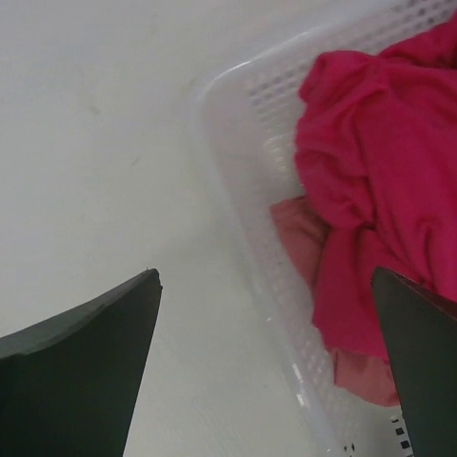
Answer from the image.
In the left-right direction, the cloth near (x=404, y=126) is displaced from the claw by 94 mm right.
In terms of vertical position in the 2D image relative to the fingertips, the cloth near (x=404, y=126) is further up.
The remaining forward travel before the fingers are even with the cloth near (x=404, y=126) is 136 mm.
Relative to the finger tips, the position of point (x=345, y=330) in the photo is lower.
